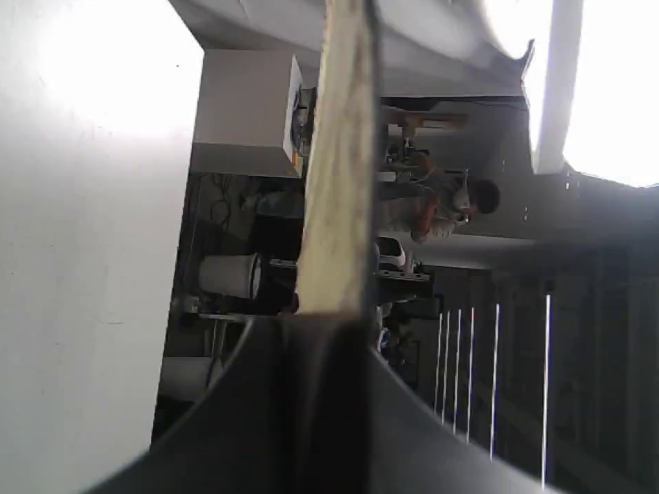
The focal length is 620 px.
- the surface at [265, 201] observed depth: 4.13 m.
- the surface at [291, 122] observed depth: 2.39 m.
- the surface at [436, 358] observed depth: 5.87 m.
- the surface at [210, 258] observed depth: 3.43 m.
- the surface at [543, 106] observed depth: 0.23 m.
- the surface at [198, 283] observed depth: 3.32 m.
